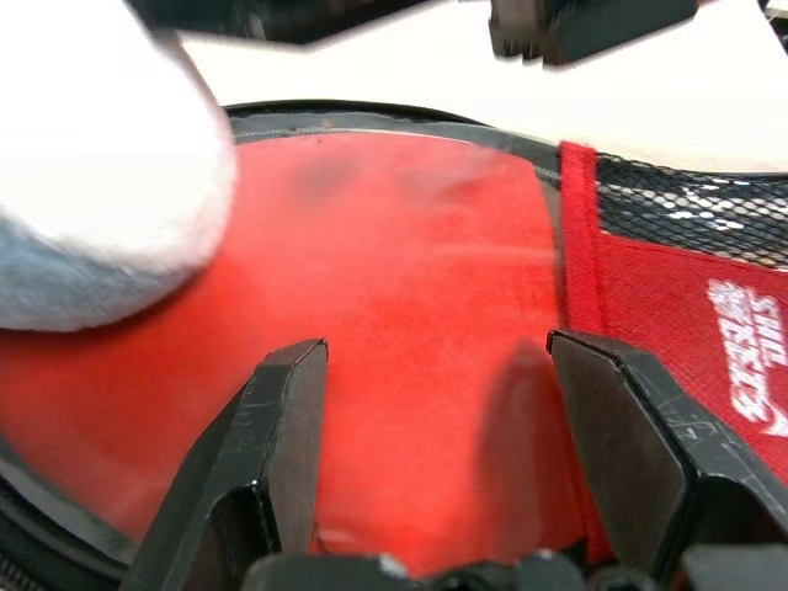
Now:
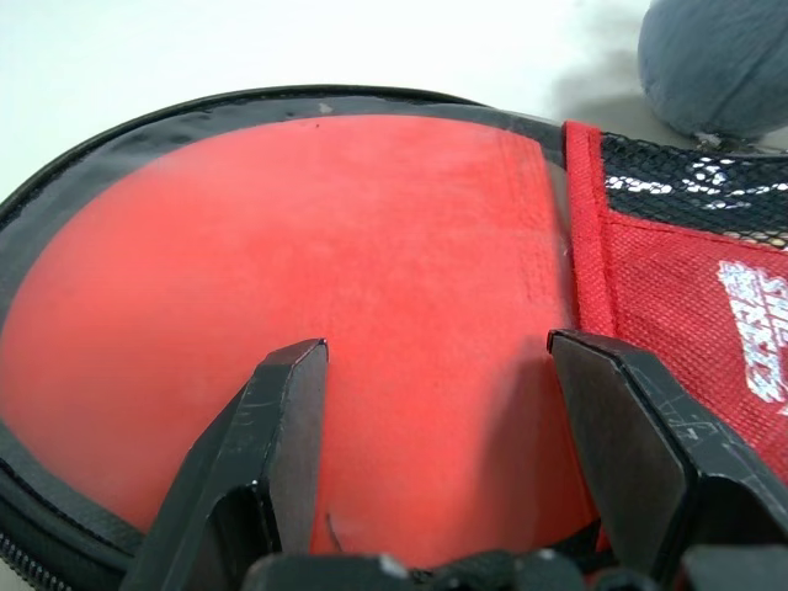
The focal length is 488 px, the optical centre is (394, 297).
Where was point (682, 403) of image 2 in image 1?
on the gripper
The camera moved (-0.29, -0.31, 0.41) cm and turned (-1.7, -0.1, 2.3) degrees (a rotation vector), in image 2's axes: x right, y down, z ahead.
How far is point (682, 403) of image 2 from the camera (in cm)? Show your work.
Match in image 1: it moves with the camera, so can't triangulate
Estimated depth: about 6.8 cm
